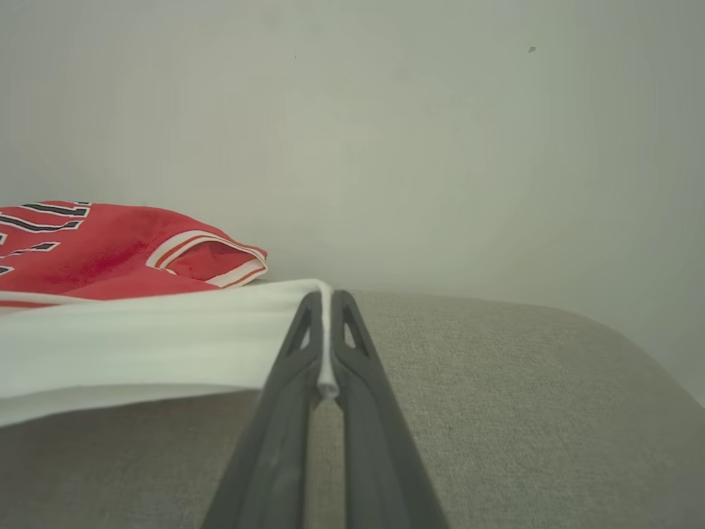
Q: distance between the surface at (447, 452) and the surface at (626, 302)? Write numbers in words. nineteen inches
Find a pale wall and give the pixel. (385, 110)
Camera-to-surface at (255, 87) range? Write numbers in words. fourteen inches
